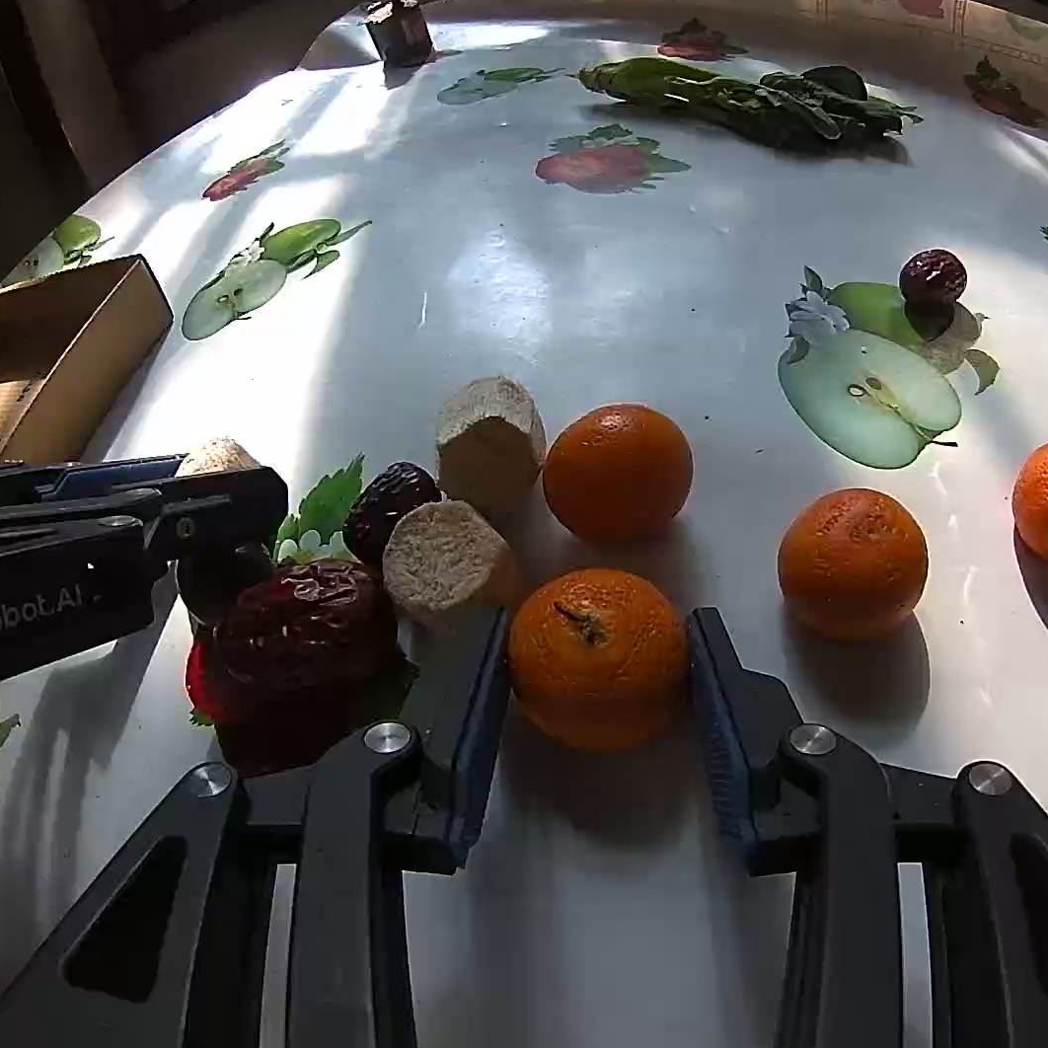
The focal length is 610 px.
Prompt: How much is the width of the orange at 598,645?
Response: 0.033 metres.

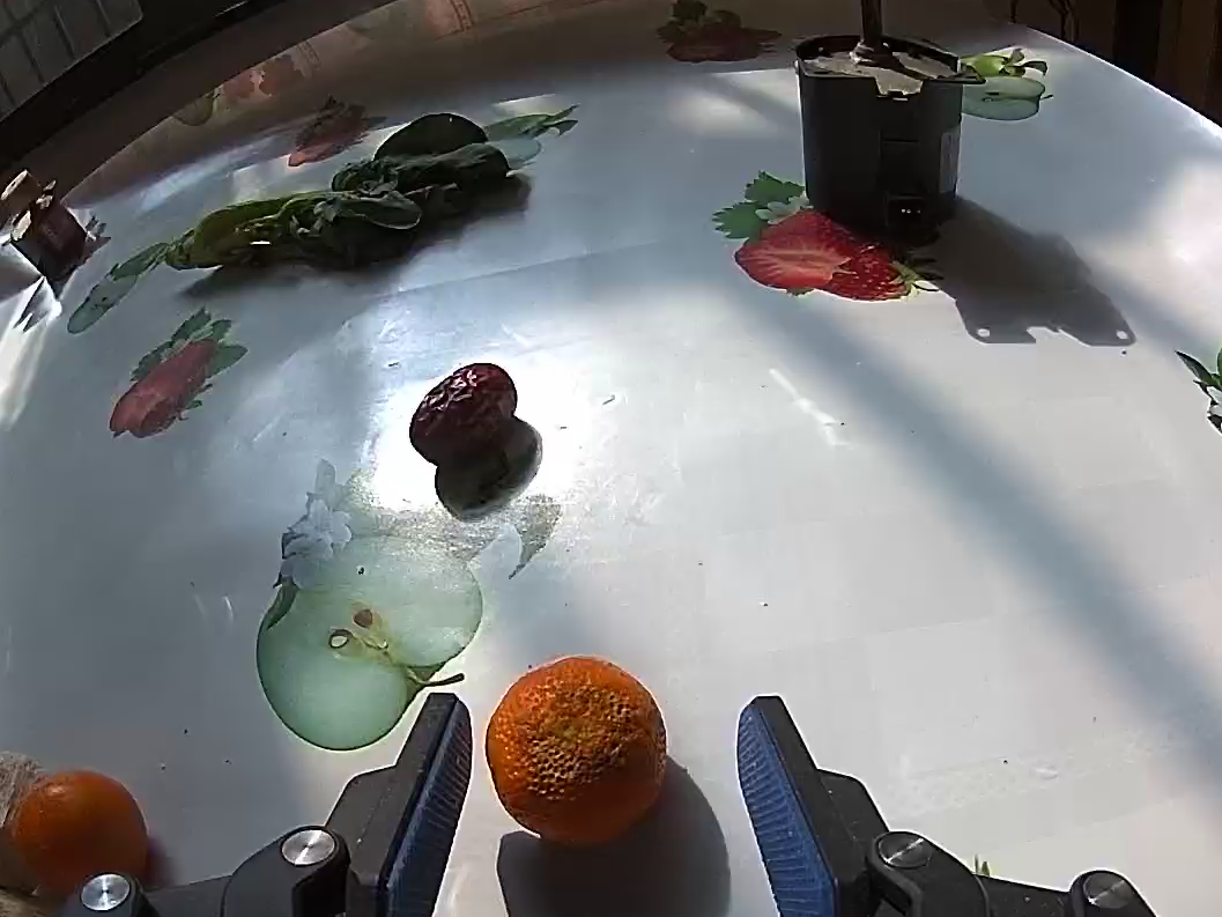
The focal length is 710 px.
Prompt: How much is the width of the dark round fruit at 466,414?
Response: 0.030 metres.

